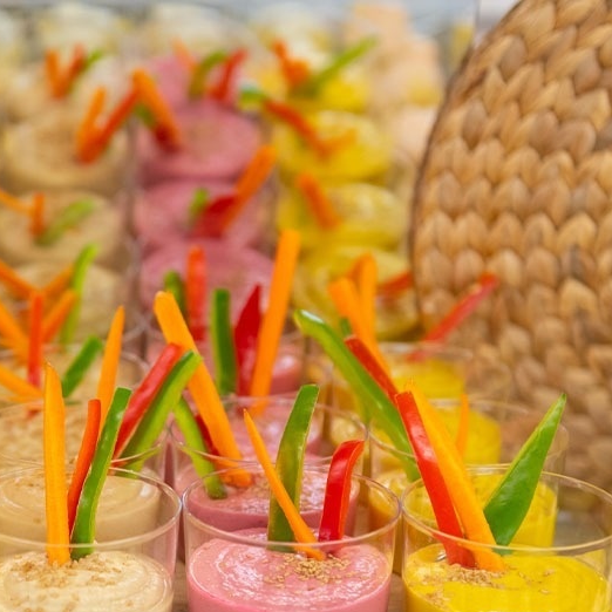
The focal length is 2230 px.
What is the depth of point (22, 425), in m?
0.876
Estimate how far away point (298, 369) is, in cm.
96.0
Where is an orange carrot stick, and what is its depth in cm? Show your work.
Location: (54, 470)
Endpoints: (51, 366), (59, 564)
Size in the image = sqrt((59 - 51)^2 + (564 - 366)^2) = 198 px
Physical size: about 6.6 cm
Distance from the camera = focal length * physical size / size in the image = 2230 * 6.6 / 198 = 74.3 cm
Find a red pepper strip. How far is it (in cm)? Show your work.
Location: (434, 480)
Endpoints: (402, 392), (464, 566)
Size in the image = sqrt((464 - 402)^2 + (566 - 392)^2) = 185 px
Physical size: about 6.3 cm
Distance from the camera = focal length * physical size / size in the image = 2230 * 6.3 / 185 = 75.9 cm
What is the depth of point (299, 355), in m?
0.961
